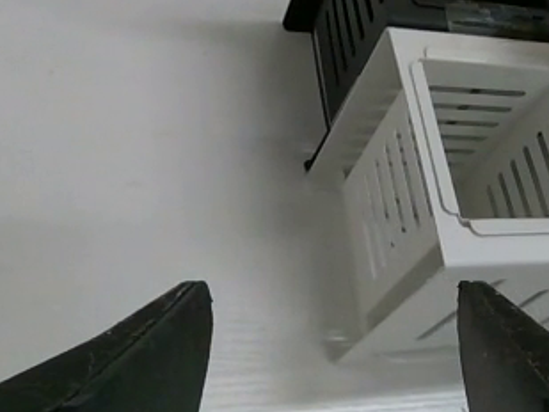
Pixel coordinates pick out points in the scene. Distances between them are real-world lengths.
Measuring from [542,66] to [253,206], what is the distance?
0.165 metres

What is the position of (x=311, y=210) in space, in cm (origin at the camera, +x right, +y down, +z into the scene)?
(2.1, 0.2, 38.4)

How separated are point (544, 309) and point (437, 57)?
0.404 feet

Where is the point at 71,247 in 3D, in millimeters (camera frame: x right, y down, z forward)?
(-96, 20, 345)

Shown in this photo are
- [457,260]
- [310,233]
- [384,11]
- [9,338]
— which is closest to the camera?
[457,260]

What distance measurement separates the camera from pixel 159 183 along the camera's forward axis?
37.1 centimetres

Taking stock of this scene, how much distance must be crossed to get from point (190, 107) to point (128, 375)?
30.6cm

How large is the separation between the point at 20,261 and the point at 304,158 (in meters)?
0.157

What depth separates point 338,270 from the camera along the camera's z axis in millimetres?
371

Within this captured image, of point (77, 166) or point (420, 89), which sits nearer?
point (420, 89)

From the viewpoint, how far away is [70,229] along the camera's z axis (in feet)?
1.144

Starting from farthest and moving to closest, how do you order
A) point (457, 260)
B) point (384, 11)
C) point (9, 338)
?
point (9, 338) → point (384, 11) → point (457, 260)

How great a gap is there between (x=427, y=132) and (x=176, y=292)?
0.495 feet

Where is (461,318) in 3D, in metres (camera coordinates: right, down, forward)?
(0.037, 0.023, 0.135)

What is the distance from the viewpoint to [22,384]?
9.4 cm

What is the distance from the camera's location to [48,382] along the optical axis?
9.4 centimetres

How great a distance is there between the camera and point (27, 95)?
0.377 metres

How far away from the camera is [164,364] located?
0.118 metres

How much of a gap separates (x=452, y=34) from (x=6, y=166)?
22.2cm

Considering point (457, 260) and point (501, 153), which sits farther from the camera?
point (501, 153)

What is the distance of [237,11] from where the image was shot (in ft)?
1.424

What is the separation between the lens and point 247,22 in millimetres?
433

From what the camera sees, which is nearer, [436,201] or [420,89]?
[436,201]
